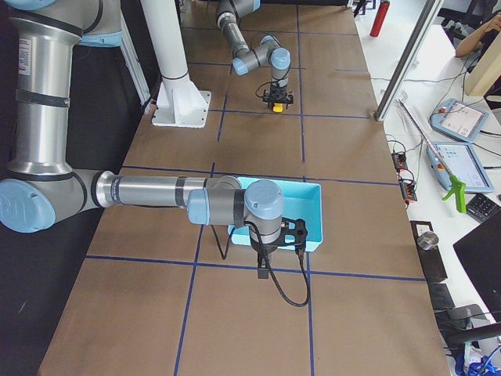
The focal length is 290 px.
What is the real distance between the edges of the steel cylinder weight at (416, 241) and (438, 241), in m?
0.09
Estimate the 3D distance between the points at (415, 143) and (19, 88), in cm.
159.9
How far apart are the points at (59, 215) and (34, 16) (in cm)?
37.9
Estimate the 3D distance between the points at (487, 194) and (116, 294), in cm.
158.8
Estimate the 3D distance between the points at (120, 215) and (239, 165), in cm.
52.3
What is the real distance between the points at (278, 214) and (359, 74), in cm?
141.2
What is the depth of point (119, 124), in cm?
142.8
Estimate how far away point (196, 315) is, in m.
0.93
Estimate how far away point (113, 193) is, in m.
0.72
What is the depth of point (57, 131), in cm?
58.9
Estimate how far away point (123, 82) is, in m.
1.41
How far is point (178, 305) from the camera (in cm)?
94.7
